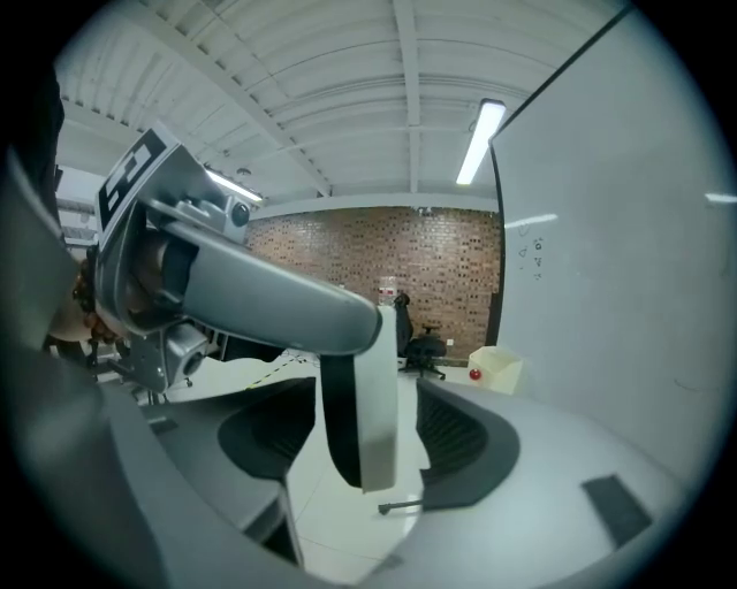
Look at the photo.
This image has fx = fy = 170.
1. What is the depth value of the spot at pixel 275,377?
It's roughly 1.8 m from the lens.
2. Tell me if the spot at pixel 358,316 is nearer to the camera than 0.1 m.
yes
3. Which one is farther, camera-wise: the spot at pixel 349,335 or the spot at pixel 290,234?
The spot at pixel 290,234, by depth.
4. If I'm looking through this camera, how far away is the spot at pixel 464,276?
Estimated at 2.4 m.
5. Distance from camera: which is greater, the spot at pixel 430,264 or the spot at pixel 222,339?
The spot at pixel 430,264 lies farther out.
6. Can you measure the spot at pixel 290,234 to the spot at pixel 464,276?
I get 3.1 m.
7. Please determine how far apart the spot at pixel 275,377 and the spot at pixel 222,339 are.
It's about 2.2 m.
